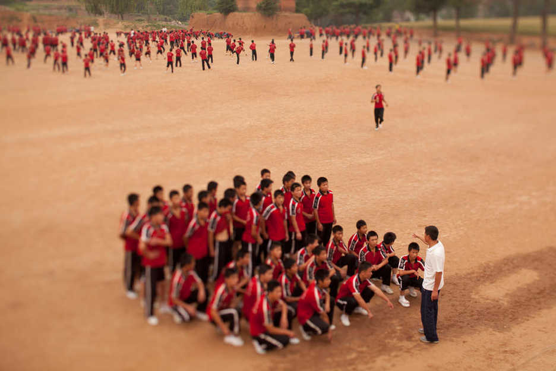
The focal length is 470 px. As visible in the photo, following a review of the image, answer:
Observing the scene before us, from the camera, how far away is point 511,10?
13422mm

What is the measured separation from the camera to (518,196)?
10219 mm

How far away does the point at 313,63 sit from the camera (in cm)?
841

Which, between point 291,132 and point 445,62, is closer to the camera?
point 291,132

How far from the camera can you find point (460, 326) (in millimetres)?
6117

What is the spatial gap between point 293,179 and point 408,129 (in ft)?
18.2

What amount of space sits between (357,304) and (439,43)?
12.6 m

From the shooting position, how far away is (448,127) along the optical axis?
11805mm

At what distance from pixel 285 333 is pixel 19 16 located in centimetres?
480

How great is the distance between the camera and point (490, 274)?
24.3ft

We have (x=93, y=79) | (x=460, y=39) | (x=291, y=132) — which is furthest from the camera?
(x=460, y=39)

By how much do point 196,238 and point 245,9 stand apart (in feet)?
13.0

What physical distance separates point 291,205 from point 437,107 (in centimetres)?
775

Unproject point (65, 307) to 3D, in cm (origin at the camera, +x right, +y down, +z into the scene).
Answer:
(-211, 120, 467)

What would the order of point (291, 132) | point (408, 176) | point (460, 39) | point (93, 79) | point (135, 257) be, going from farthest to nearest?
point (460, 39) > point (408, 176) > point (291, 132) > point (93, 79) > point (135, 257)

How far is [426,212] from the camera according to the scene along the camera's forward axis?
28.7 feet

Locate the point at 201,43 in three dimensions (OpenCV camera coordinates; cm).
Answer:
(-112, -207, 685)

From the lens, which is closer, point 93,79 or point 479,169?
point 93,79

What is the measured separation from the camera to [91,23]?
6.12 metres

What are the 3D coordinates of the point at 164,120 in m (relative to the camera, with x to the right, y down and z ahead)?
(-1.51, -0.86, 6.24)

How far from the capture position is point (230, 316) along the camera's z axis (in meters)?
4.90

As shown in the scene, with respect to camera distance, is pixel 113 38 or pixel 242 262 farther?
pixel 113 38

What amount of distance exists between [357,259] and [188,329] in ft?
8.50
